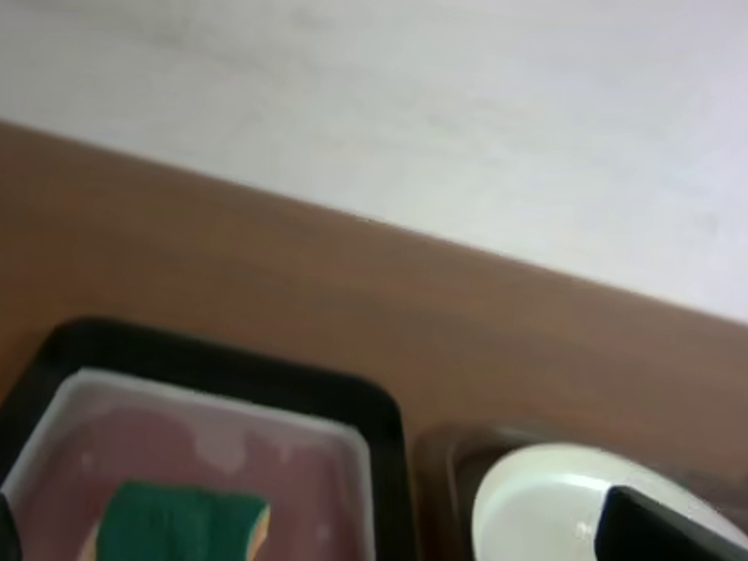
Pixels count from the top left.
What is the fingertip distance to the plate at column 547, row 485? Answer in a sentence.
I estimate 306mm.
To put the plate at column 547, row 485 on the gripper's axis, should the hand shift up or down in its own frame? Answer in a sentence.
In the end effector's frame, the vertical direction toward the plate at column 547, row 485 is down.
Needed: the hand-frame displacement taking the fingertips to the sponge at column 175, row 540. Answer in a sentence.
The sponge at column 175, row 540 is 54mm to the left, 109mm down and 98mm forward.
